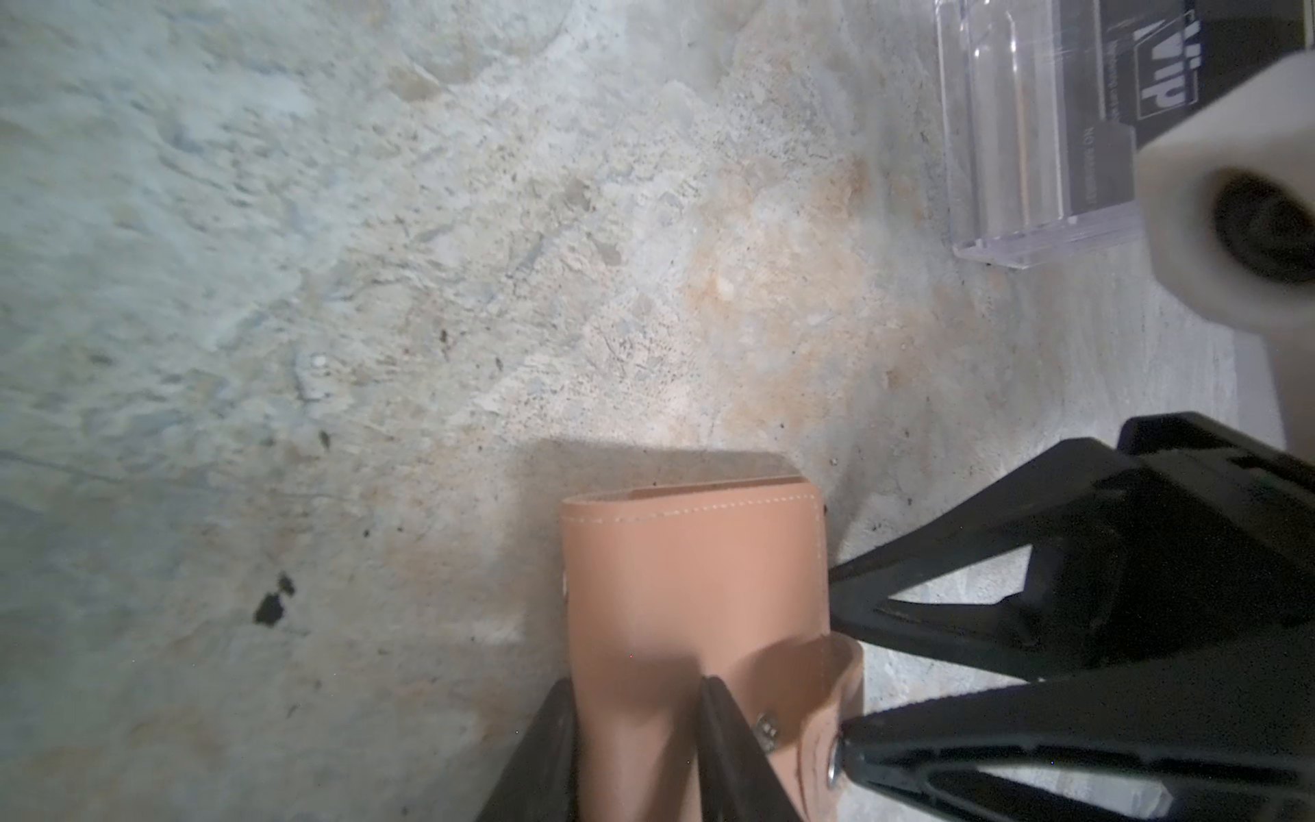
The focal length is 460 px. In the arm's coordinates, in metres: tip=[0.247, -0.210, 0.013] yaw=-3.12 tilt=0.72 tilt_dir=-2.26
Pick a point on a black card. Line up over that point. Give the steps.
Black card: at (1138, 70)
Where the gripper would land: (633, 699)
Error right in the image ≈ 0.189 m
Error up in the image ≈ 0.178 m
Image right, in the arm's axes = (cos(yaw), sin(yaw)) = (cos(-3.12), sin(-3.12)) = (-1.000, -0.022)
Image up, in the arm's axes = (-sin(yaw), cos(yaw)) = (0.022, -1.000)
Move = error right × image right + error up × image up = 0.189 × (-1.000, -0.022) + 0.178 × (0.022, -1.000) = (-0.185, -0.182) m
Goal = tip + move = (0.247, -0.210) + (-0.185, -0.182) = (0.062, -0.392) m
Distance to move = √((-0.185)² + (-0.182)²) = 0.260 m
Lined up already (within 0.02 m)? 0.260 ≥ 0.02, so no
